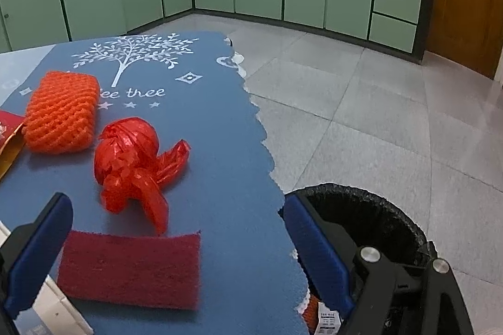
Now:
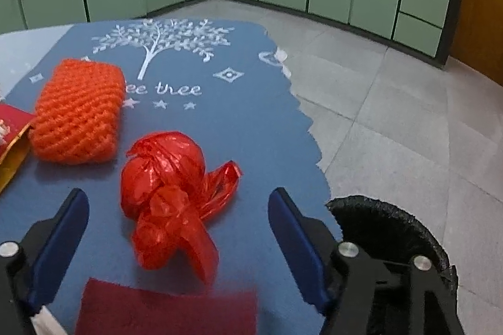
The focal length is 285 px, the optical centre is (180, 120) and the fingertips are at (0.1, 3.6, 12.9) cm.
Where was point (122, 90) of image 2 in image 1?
[96, 93]
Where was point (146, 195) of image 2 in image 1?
[111, 162]
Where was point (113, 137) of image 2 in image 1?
[90, 129]
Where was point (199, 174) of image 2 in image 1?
[152, 146]
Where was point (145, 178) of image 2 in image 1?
[110, 151]
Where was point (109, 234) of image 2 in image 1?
[86, 201]
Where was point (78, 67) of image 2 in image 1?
[60, 77]
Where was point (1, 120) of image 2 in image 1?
out of view
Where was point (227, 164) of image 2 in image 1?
[179, 143]
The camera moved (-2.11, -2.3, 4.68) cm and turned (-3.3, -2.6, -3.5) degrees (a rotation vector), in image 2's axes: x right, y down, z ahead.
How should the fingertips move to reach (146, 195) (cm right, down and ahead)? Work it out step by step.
Same point in image 1: (111, 162)
Lens distortion: small
Corrected for the turn = (111, 162) rotated by (3.3, 2.6, 3.5) degrees = (123, 141)
Parallax in y = 141 - 195 = -54 px
Pixels from centre = 141 - 120 = 21 px
Depth = (focal length · move down - pixels from centre · move ahead) / parallax = (285 · (-2.3) - 21 · 4.68) / (-54) = (-655.5 - 98.28) / (-54) = -753.78 / (-54) = 14.0 cm
Right of the camera = (x - centre x) · depth / focal length = (146 - 180) · 14.0 / 285 = -1.7 cm
Down from the camera = (y - centre y) · depth / focal length = (195 - 120) · 14.0 / 285 = 3.7 cm
Offset = (right, down, depth) - fingertips = (-1.7, 3.7, 14.0) - (0.1, 3.6, 12.9) = (-1.8, 0.1, 1.1) cm
If I closed now, would that point be between the fingertips? maybe
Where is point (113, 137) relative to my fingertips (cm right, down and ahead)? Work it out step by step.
Same point in image 1: (90, 129)
Lens distortion: small
Corrected for the turn = (90, 129) rotated by (3.3, 2.6, 3.5) degrees = (104, 108)
Parallax in y = 108 - 137 = -29 px
Pixels from centre = 108 - 120 = -12 px
Depth = (focal length · move down - pixels from centre · move ahead) / parallax = (285 · (-2.3) - (-12) · 4.68) / (-29) = (-655.5 - (-56.16)) / (-29) = -599.34 / (-29) = 20.7 cm
Right of the camera = (x - centre x) · depth / focal length = (113 - 180) · 20.7 / 285 = -4.9 cm
Down from the camera = (y - centre y) · depth / focal length = (137 - 120) · 20.7 / 285 = 1.2 cm
Offset = (right, down, depth) - fingertips = (-4.9, 1.2, 20.7) - (0.1, 3.6, 12.9) = (-5.0, -2.4, 7.8) cm
If I closed now, would that point be between the fingertips? no
